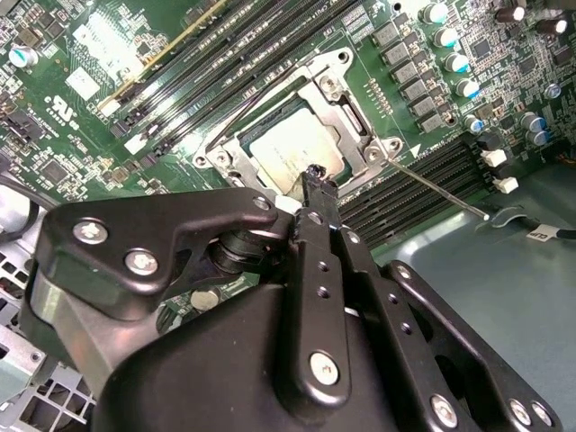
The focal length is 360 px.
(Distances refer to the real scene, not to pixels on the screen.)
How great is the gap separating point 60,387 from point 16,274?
0.082m

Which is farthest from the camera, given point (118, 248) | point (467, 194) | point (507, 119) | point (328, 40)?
point (467, 194)

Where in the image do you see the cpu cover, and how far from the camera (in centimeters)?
(353,115), 18.7 centimeters

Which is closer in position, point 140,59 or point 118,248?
point 118,248

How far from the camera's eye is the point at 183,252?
9.3cm

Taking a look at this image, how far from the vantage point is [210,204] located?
0.102 m

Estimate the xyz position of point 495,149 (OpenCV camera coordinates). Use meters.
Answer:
(0.110, -0.034, 0.187)

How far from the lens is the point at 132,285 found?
0.219 feet

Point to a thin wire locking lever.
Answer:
[441,190]

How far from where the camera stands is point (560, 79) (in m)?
0.183

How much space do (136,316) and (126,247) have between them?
1.4 centimetres

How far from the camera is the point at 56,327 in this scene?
0.239 ft

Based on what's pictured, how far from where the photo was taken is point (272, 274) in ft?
0.371

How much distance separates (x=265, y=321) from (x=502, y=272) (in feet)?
0.506

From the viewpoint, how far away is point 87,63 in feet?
0.576

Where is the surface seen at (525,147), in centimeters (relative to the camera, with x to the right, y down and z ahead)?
(13.6, -3.8, 20.1)

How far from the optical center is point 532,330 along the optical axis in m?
0.152

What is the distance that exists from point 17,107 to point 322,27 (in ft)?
0.536

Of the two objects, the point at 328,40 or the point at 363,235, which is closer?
the point at 328,40
